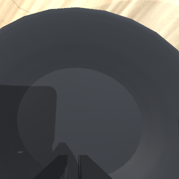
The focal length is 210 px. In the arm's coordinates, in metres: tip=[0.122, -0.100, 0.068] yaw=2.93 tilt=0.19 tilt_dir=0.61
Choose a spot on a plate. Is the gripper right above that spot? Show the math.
Plate: at (83, 106)
Spot straight below the gripper: (83, 116)
Error right in the image ≈ 0.000 m
Error up in the image ≈ 0.007 m
Image right, in the arm's axes = (cos(yaw), sin(yaw)) = (cos(2.93), sin(2.93)) = (-0.978, 0.210)
Image up, in the arm's axes = (-sin(yaw), cos(yaw)) = (-0.210, -0.978)
Move = error right · image right + error up · image up = 0.000 · (-0.978, 0.210) + 0.007 · (-0.210, -0.978) = (-0.001, -0.007) m
Target = tip + move = (0.122, -0.100) + (-0.001, -0.007) = (0.121, -0.107) m
Length of the move = √((-0.001)² + (-0.007)²) = 0.007 m
Lined up (within 0.02 m)? 0.007 < 0.02, so yes
